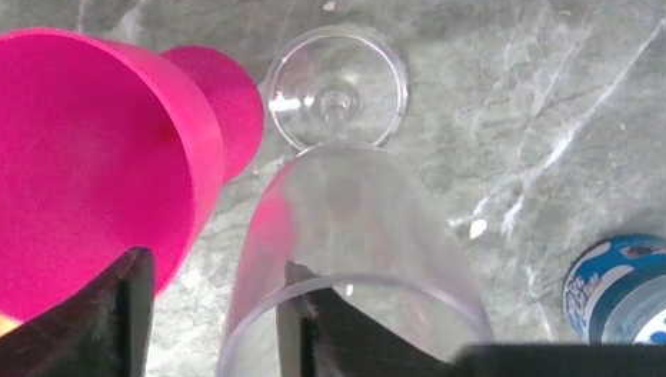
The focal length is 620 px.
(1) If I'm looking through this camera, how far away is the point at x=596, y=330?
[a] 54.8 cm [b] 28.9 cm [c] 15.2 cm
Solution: [b] 28.9 cm
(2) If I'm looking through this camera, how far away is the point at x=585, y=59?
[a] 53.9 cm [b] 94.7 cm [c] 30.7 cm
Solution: [c] 30.7 cm
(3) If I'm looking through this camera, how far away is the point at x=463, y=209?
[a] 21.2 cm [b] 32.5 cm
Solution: [b] 32.5 cm
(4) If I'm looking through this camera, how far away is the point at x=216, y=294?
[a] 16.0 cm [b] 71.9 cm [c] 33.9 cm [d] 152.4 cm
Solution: [c] 33.9 cm
